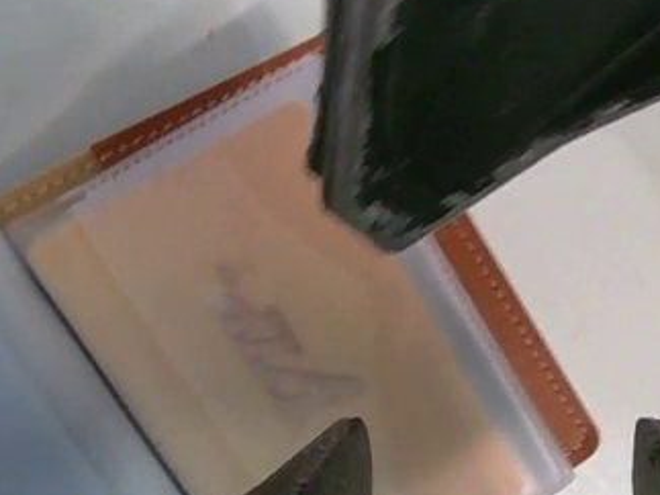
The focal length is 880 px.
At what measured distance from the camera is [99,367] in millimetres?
162

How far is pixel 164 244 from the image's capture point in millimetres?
161

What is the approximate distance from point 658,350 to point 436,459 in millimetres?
103

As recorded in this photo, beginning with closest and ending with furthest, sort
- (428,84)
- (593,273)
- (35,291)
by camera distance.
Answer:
(428,84), (35,291), (593,273)

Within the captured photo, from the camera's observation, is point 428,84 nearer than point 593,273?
Yes

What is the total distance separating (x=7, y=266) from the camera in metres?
0.158

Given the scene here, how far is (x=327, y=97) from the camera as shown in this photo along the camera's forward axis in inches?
4.17

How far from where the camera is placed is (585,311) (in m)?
0.227

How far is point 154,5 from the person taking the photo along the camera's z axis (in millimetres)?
192

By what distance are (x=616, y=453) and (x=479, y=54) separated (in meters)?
0.156

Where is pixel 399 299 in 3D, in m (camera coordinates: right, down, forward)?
(0.013, 0.010, 0.163)

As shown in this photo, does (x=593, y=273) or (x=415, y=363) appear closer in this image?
(x=415, y=363)

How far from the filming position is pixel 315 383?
6.45 inches

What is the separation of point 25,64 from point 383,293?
3.04 inches

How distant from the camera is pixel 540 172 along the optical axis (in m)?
0.229

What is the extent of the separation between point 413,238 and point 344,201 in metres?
0.011

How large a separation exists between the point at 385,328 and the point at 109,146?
0.189 feet

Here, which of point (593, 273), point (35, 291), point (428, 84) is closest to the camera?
point (428, 84)

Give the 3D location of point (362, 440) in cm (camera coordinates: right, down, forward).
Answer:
(0.5, 3.0, 13.5)

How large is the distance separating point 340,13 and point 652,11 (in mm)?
35

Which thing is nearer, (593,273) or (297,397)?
(297,397)

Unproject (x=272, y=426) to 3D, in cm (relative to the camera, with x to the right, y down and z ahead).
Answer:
(-1.0, 3.3, 16.4)

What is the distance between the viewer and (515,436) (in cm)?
16.5
